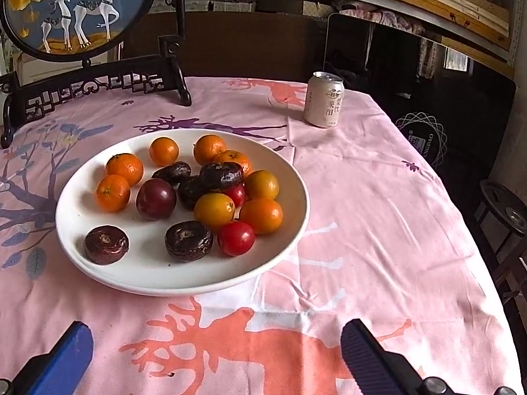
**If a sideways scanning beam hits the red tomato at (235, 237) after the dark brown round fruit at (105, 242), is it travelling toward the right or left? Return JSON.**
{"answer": "right"}

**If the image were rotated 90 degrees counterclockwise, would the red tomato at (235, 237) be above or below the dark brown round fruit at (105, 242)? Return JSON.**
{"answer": "above"}

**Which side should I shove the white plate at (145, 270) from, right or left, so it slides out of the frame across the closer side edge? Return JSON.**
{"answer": "right"}

